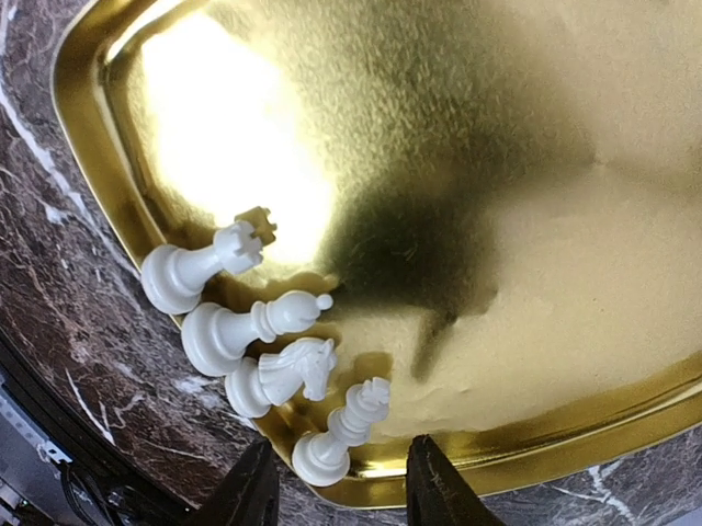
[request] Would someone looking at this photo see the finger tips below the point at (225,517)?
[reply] No.
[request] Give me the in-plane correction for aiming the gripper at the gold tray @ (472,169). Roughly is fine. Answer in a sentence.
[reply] 27 mm to the right and 73 mm up should do it.
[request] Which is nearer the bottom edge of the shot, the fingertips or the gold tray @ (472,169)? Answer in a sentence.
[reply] The fingertips are nearer the bottom of the shot than the gold tray @ (472,169).
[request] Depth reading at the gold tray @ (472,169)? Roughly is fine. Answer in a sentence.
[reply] The camera is 74 mm from the gold tray @ (472,169).
